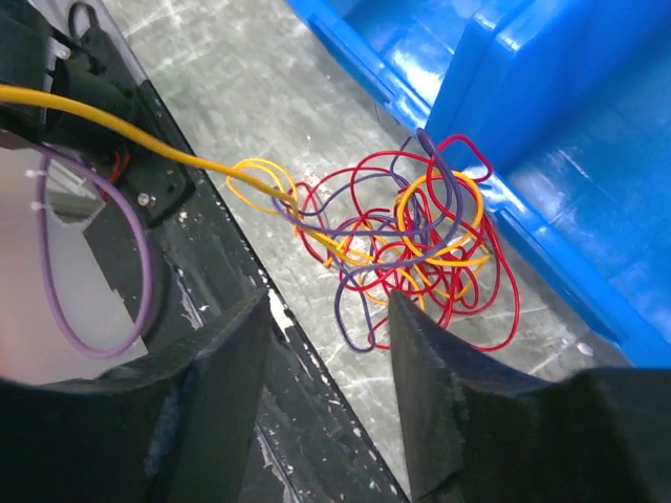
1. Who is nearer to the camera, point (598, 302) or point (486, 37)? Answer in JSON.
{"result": "point (486, 37)"}
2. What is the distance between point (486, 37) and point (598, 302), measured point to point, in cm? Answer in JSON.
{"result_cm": 11.5}
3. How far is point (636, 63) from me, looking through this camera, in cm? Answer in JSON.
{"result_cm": 21.9}
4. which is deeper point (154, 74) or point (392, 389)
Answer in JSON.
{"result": "point (154, 74)"}
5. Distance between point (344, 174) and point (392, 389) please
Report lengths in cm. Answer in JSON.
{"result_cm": 14.2}
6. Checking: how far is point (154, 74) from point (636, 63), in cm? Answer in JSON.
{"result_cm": 34.8}
